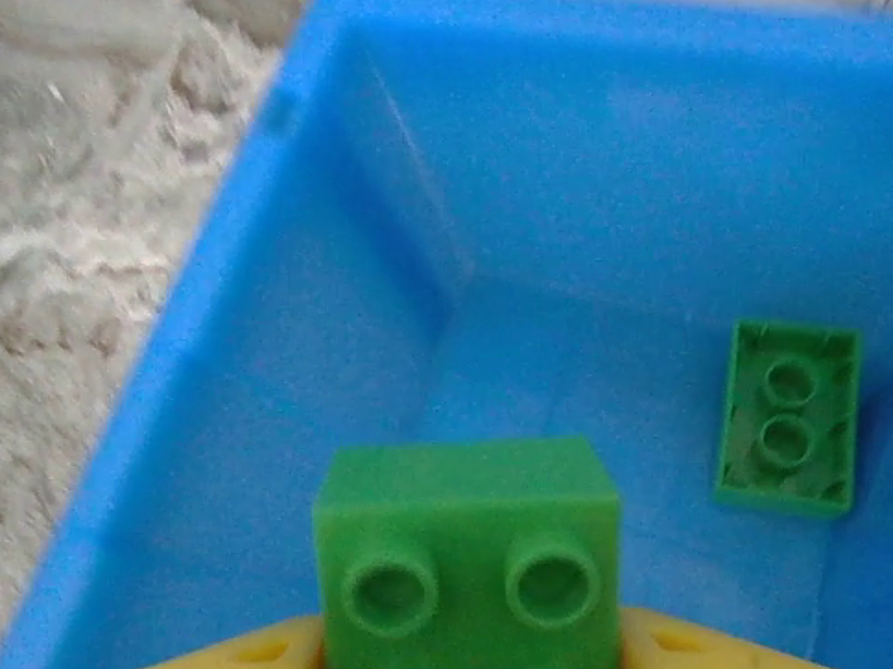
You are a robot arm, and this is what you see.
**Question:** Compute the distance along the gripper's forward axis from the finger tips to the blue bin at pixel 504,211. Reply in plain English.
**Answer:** Around 12.9 cm to go.

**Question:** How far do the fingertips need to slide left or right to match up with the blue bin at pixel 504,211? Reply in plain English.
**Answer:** About 1.1 cm right.

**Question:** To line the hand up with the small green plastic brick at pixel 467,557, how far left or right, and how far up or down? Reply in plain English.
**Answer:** 0.1 cm left and 2.4 cm up.

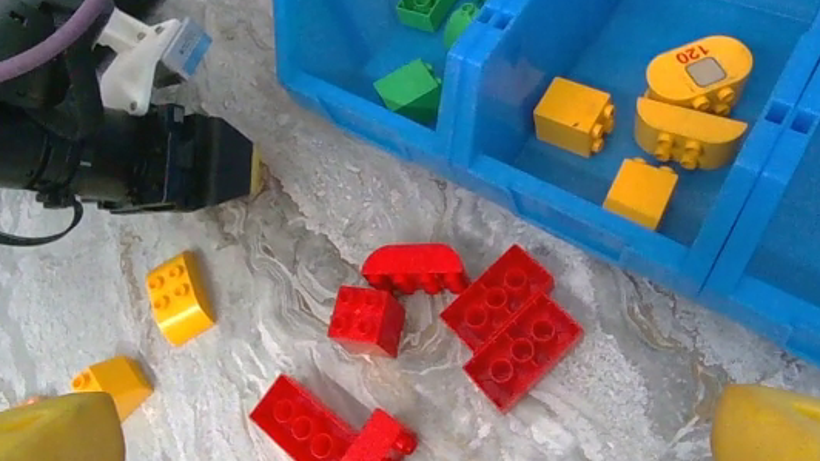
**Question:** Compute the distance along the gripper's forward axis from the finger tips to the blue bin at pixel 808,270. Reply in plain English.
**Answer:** Around 21.1 cm to go.

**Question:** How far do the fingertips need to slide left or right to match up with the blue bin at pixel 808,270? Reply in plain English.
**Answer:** About 22.0 cm right.

